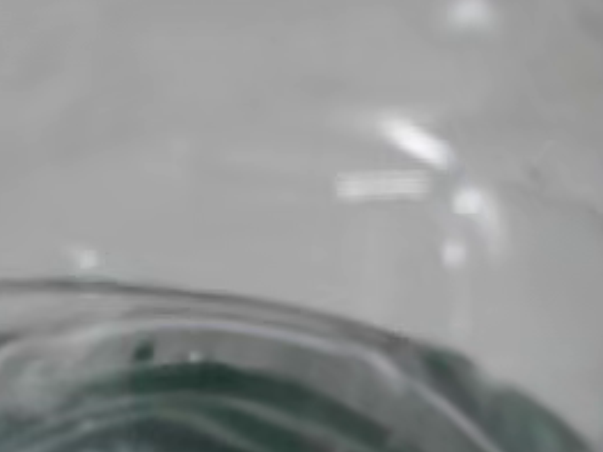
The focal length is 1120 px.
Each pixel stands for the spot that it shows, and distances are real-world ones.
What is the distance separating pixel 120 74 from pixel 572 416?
20.2 cm

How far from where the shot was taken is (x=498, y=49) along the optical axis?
43.5cm

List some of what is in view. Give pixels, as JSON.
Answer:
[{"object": "green label band", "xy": [154, 439]}]

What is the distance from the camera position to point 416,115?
38.1 centimetres

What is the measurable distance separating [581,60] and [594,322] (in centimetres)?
17.1

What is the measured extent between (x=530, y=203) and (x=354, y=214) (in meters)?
0.052

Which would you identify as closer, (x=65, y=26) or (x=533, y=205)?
(x=533, y=205)

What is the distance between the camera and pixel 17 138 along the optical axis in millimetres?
341

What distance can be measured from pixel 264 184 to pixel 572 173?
9.4cm

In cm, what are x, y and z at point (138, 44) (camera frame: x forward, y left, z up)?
(40.7, 5.9, 6.5)

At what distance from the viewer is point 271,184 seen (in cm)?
33.2

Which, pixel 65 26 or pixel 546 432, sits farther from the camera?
pixel 65 26

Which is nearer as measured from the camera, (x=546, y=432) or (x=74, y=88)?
(x=546, y=432)

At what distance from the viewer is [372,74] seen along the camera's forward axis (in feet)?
1.334

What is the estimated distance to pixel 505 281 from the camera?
29.9 centimetres

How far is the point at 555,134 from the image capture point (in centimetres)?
37.9

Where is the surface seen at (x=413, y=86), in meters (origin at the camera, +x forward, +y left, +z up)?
(0.401, -0.038, 0.048)

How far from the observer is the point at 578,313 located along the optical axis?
290 mm
